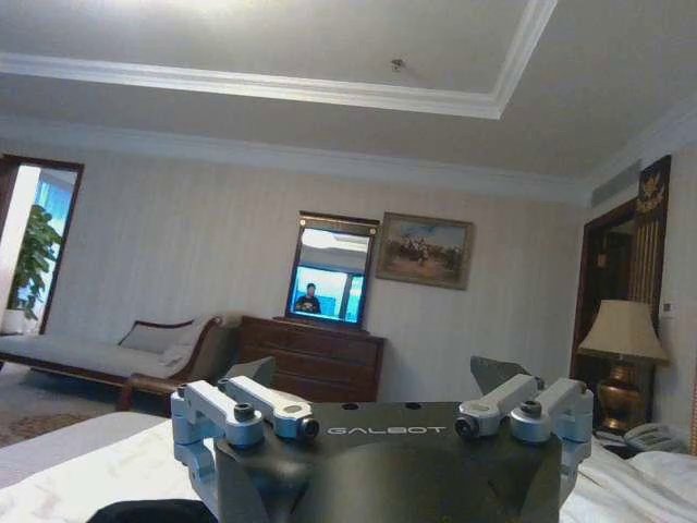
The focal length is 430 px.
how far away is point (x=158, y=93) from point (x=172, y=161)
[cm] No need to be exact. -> 94 centimetres.
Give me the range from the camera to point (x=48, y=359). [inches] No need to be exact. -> 130 inches.
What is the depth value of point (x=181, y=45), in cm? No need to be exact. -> 283 centimetres.
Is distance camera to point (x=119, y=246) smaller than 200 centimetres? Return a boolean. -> False
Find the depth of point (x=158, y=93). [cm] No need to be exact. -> 334 centimetres.
